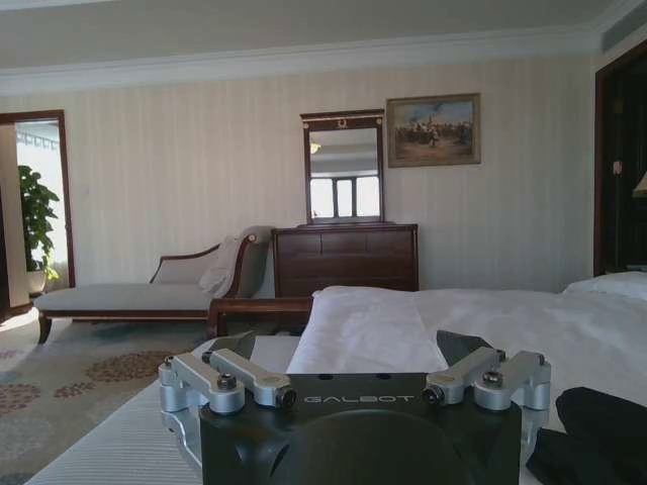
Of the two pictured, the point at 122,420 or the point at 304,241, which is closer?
the point at 122,420

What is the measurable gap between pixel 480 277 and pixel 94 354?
3.078 meters

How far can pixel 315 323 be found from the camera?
3.833 feet

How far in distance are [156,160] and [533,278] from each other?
350.4 cm

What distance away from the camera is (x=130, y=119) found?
3.641m

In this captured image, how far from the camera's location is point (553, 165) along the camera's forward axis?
332.3 cm

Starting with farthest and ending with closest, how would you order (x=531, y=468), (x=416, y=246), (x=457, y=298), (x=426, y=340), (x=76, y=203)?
1. (x=76, y=203)
2. (x=416, y=246)
3. (x=457, y=298)
4. (x=426, y=340)
5. (x=531, y=468)

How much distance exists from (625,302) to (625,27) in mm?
2664

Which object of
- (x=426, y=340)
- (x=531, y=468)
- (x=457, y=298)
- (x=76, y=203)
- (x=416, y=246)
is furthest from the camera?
(x=76, y=203)

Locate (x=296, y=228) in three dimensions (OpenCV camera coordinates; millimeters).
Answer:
(-213, -143, 3104)

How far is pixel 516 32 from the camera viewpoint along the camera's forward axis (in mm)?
3272

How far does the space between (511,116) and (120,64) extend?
3.479m

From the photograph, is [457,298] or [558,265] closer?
[457,298]

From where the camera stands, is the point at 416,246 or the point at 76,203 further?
the point at 76,203

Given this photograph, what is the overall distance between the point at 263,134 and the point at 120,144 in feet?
4.407

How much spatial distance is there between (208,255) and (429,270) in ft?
6.375

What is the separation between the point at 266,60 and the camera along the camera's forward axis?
3500 mm

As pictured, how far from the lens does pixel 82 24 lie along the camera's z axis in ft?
9.612

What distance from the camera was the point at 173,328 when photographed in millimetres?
3390

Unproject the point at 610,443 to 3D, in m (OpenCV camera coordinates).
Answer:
(0.305, 0.209, 0.421)

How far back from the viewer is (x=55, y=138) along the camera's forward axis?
3839 mm

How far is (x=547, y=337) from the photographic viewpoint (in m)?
0.898

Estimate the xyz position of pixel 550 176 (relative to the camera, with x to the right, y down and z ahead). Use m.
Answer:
(1.905, -0.597, 3.331)
